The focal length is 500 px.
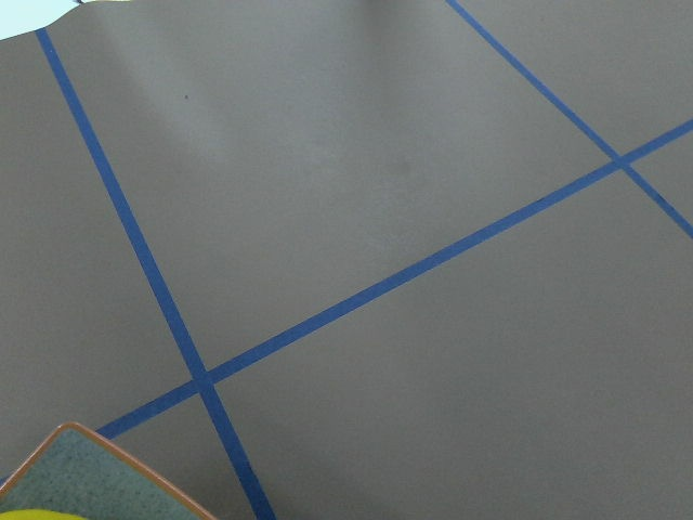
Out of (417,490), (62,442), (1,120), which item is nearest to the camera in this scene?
(62,442)

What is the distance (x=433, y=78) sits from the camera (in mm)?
488

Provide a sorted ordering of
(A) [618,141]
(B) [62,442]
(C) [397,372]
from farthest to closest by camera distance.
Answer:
1. (A) [618,141]
2. (C) [397,372]
3. (B) [62,442]

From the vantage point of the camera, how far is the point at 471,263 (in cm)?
39.3

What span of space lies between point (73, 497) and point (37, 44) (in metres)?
0.424

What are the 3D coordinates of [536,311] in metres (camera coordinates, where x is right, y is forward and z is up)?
(0.143, 0.378, -0.037)

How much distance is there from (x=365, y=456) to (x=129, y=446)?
14.9cm

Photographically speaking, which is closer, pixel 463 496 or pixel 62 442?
pixel 62 442

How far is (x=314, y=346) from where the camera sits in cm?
35.4

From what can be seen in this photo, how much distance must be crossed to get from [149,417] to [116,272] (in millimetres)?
112

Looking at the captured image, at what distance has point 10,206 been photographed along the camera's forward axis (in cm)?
39.0

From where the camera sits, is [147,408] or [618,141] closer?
[147,408]

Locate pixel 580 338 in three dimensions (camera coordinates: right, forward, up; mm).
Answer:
(173, 370, -56)

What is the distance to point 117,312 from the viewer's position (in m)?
0.356

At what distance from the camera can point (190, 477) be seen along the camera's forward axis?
30.9cm

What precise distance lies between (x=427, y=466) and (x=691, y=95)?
456 millimetres

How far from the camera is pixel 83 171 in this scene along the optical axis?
1.345 ft

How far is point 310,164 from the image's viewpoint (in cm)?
42.9

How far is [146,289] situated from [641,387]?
1.184 ft

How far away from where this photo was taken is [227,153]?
42.9 cm

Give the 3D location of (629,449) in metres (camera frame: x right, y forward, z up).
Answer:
(0.189, 0.334, -0.125)

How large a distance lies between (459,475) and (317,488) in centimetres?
9.0

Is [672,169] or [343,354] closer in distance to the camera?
[343,354]
